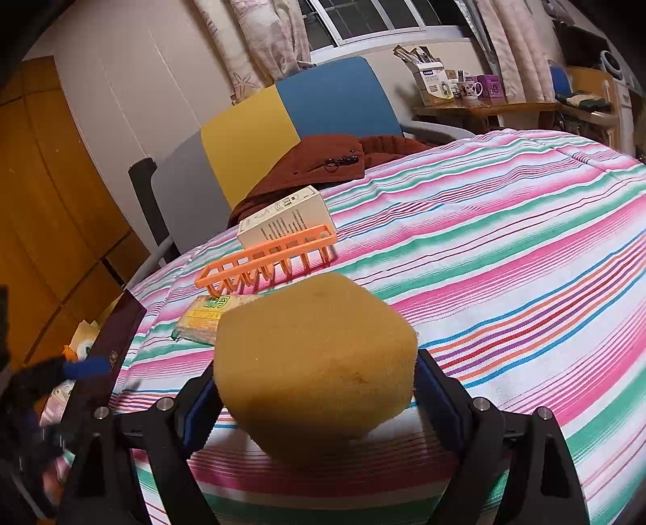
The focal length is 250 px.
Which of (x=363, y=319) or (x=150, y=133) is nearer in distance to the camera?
(x=363, y=319)

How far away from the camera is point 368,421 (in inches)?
3.51

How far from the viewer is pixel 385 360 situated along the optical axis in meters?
0.08

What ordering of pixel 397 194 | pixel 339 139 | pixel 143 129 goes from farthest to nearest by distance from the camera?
pixel 143 129 → pixel 339 139 → pixel 397 194

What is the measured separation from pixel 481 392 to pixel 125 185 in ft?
5.89

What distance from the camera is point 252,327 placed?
10.0cm

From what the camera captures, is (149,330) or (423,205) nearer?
(423,205)

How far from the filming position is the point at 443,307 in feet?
0.44

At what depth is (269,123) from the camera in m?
0.80

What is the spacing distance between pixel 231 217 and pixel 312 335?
0.47m

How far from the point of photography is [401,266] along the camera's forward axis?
181 mm

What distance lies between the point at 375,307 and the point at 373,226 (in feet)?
0.54

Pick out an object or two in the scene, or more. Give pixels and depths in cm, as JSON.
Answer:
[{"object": "container", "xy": [121, 323], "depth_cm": 28.1}, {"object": "striped cloth", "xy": [505, 250], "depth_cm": 14.3}, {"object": "big yellow sponge", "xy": [315, 364], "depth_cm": 7.5}]

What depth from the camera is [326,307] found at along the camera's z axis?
10.5 centimetres

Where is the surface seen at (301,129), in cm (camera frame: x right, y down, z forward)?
(-7.7, -57.2, 79.8)

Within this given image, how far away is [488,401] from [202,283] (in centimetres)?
22.8

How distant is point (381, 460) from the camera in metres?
0.09

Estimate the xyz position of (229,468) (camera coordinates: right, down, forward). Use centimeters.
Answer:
(-5.1, 10.3, 10.3)
